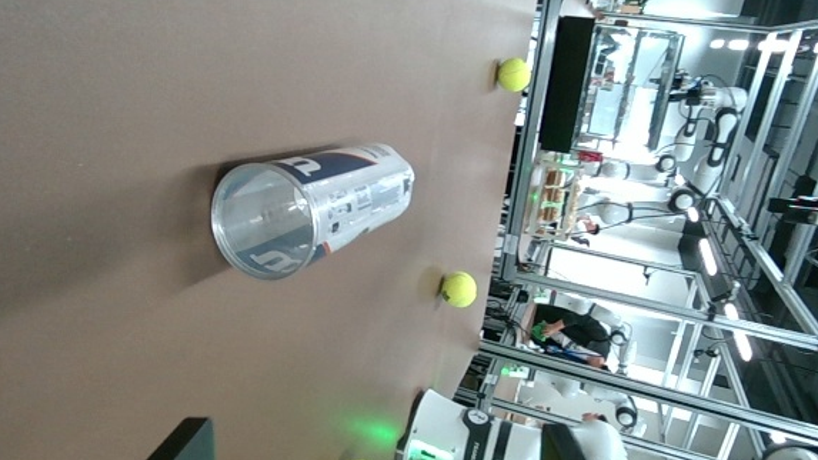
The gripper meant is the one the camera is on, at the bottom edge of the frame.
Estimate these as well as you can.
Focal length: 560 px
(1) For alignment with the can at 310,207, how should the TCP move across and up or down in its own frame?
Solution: left: 5.3 centimetres, up: 6.9 centimetres
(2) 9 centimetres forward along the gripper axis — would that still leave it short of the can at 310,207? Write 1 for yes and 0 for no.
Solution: 1
